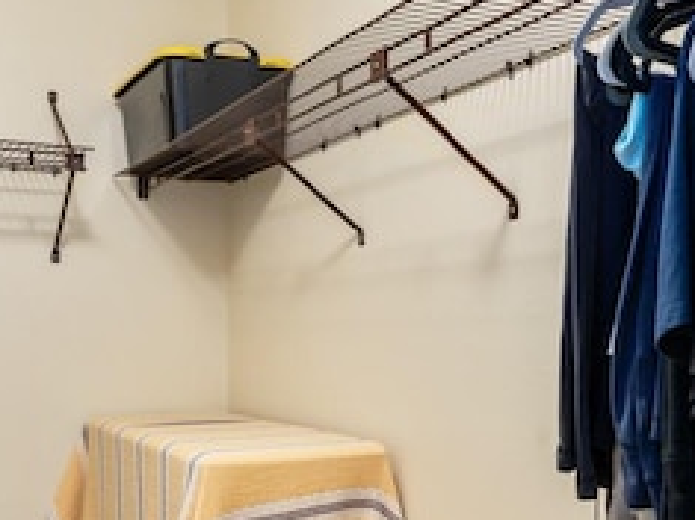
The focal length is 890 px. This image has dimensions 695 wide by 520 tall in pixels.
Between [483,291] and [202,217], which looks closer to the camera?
[483,291]

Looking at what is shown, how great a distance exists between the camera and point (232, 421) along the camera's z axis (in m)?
2.62

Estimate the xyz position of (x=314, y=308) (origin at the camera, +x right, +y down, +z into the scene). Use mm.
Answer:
(-94, 145, 2511)

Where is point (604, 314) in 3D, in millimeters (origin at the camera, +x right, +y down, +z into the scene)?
(316, 71, 1104)

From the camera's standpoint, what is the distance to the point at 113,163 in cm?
294

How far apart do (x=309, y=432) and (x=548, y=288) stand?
3.06 ft

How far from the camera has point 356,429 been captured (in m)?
2.26

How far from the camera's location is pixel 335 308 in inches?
94.4

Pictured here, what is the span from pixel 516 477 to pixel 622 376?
756 mm

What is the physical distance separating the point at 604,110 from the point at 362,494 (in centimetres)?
119

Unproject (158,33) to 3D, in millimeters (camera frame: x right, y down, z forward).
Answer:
(-645, -757, 3059)

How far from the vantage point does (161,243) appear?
118 inches

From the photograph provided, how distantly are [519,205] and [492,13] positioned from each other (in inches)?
15.3

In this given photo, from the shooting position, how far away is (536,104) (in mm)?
1695

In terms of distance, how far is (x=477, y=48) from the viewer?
5.45 ft

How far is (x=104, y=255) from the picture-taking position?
290 cm

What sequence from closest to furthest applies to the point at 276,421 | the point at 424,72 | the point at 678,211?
the point at 678,211
the point at 424,72
the point at 276,421

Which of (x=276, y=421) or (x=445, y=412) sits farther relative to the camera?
(x=276, y=421)

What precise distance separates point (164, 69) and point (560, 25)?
4.13 ft

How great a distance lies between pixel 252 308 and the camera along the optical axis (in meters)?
2.91

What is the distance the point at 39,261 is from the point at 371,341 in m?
1.21

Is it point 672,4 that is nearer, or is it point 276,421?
point 672,4

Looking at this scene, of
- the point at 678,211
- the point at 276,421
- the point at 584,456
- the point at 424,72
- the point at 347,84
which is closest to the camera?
the point at 678,211
